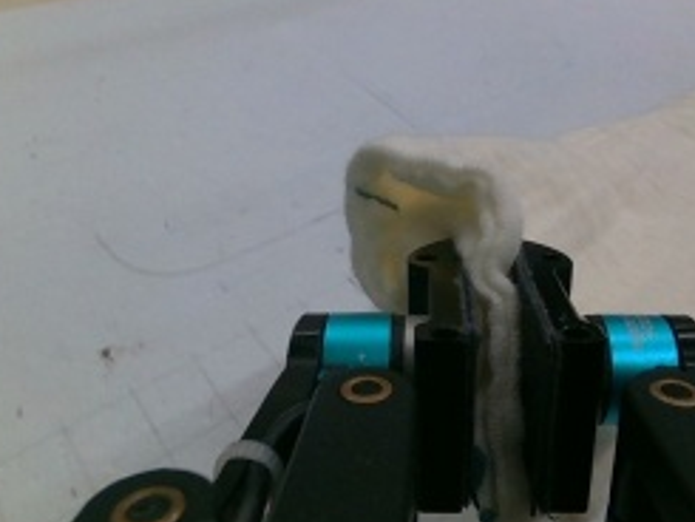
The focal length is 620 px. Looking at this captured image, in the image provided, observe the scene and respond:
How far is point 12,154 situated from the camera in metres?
0.27

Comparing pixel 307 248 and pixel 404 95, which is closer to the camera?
pixel 307 248

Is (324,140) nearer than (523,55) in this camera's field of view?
Yes

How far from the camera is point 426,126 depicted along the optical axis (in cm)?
29.2

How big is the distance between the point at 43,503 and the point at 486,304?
5.34 inches

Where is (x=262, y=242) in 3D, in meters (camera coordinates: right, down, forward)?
(-0.031, -0.007, 0.235)

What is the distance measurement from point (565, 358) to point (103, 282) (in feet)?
0.60

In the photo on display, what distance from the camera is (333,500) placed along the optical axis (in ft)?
0.18

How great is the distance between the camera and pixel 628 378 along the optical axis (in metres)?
0.07

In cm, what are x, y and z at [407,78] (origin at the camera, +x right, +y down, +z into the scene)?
(3.2, -9.7, 32.4)

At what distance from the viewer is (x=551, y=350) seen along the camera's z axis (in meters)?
0.07

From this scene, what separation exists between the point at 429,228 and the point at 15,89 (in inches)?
10.32

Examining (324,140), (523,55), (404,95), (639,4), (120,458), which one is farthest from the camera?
(639,4)

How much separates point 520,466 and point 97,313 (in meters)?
0.17

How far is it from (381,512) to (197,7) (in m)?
0.37

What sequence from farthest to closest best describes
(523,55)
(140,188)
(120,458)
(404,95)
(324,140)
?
(523,55), (404,95), (324,140), (140,188), (120,458)

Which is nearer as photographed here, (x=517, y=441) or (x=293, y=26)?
(x=517, y=441)

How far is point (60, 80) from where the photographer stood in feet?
1.01

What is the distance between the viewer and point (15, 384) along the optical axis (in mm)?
193

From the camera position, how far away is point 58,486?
0.562ft

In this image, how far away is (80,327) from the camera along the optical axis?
0.681ft

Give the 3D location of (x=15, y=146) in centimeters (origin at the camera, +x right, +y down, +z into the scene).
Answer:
(-13.6, -4.8, 27.3)

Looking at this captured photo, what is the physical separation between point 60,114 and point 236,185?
0.09 meters
